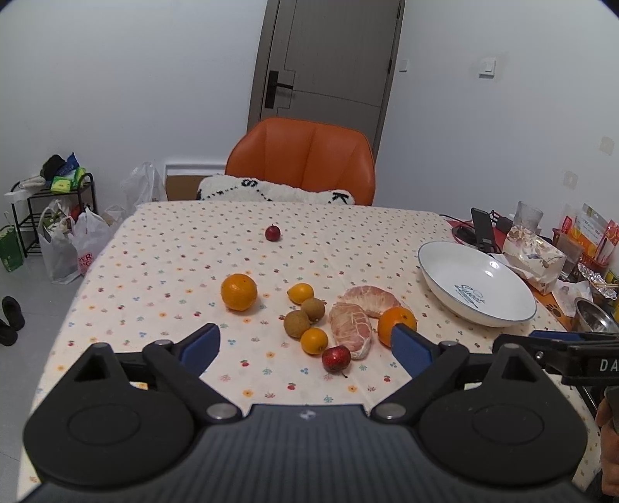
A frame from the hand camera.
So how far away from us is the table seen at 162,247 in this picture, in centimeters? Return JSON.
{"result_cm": 37.3}

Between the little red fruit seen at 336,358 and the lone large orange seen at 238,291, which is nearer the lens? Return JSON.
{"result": "little red fruit"}

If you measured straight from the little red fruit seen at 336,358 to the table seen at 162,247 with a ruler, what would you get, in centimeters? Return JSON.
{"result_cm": 28.7}

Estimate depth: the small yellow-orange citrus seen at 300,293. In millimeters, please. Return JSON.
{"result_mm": 311}

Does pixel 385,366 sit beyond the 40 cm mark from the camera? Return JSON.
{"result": false}

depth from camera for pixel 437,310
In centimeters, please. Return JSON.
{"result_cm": 34.3}

